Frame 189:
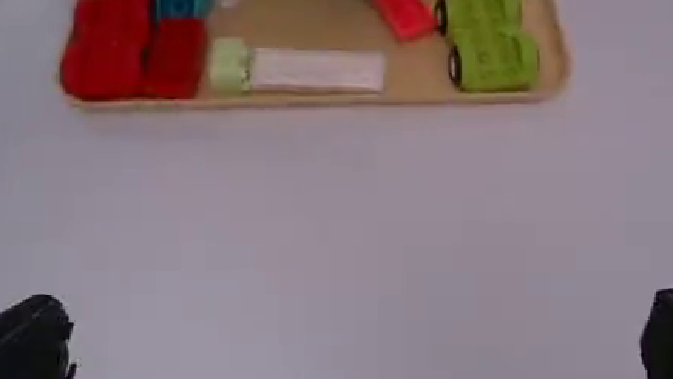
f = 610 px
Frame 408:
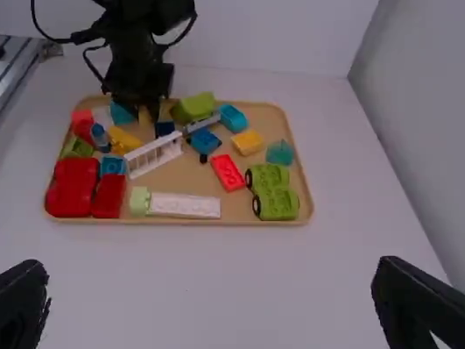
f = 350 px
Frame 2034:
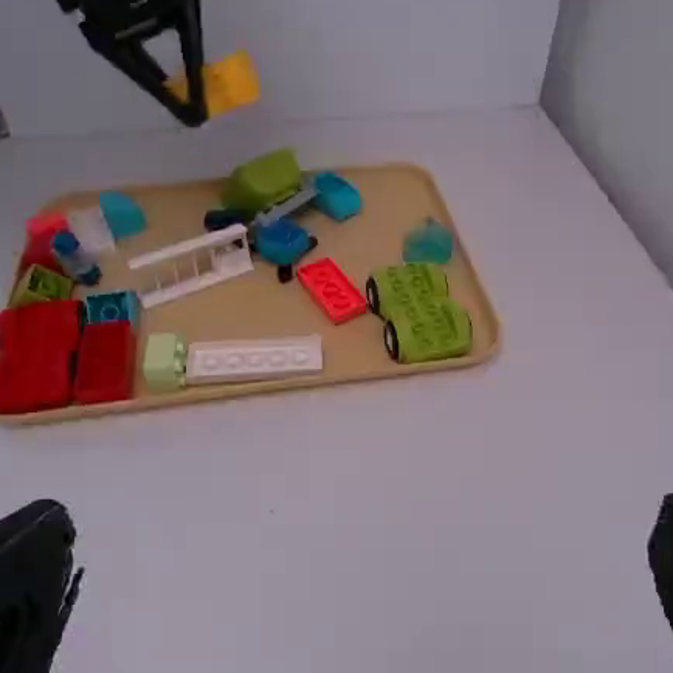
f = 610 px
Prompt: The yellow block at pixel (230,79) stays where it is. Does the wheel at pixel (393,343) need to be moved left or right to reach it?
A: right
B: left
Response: B

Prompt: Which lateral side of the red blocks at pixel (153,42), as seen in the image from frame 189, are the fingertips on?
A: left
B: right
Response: B

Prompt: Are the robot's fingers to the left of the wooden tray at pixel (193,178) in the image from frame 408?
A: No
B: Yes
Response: A

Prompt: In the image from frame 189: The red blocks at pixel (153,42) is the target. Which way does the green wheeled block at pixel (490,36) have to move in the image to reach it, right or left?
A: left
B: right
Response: A

